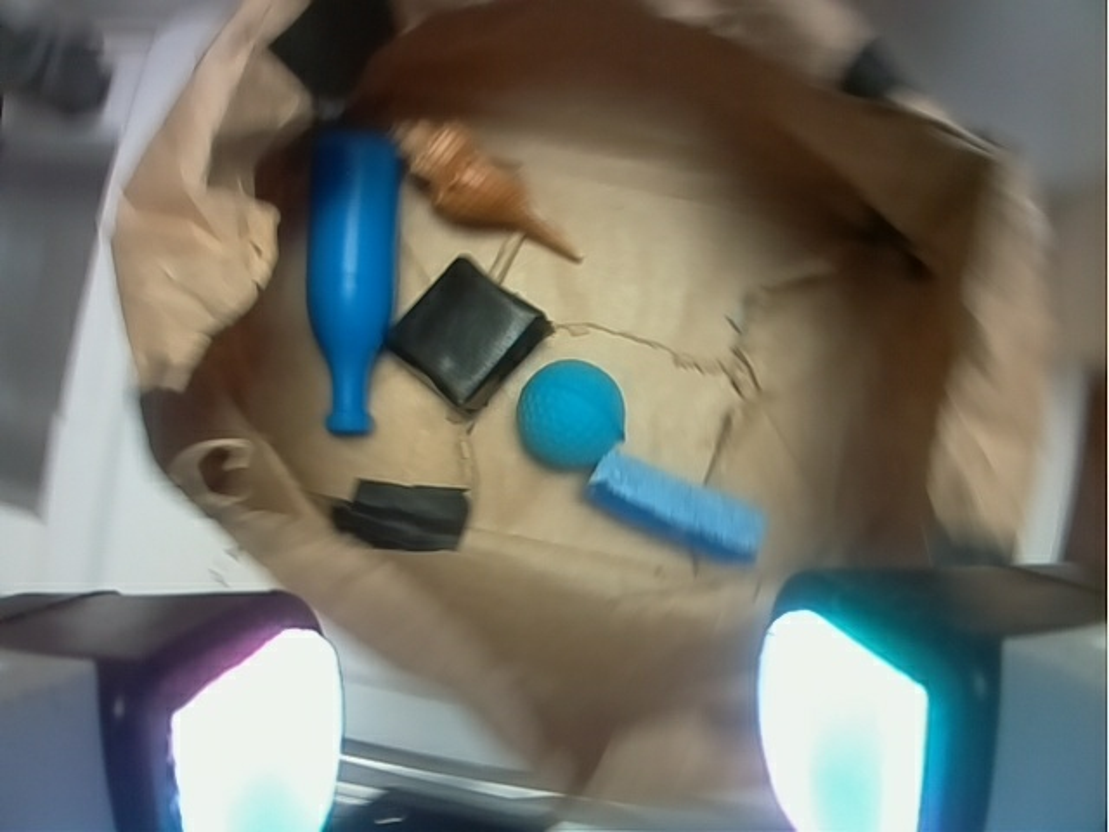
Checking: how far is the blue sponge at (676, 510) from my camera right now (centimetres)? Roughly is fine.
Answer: 21 cm.
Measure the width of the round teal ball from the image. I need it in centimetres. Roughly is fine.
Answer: 4 cm.
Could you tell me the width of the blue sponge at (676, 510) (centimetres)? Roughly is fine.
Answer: 2 cm.
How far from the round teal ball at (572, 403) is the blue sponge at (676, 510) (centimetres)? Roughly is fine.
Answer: 6 cm.
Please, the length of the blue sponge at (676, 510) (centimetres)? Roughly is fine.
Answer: 7 cm.
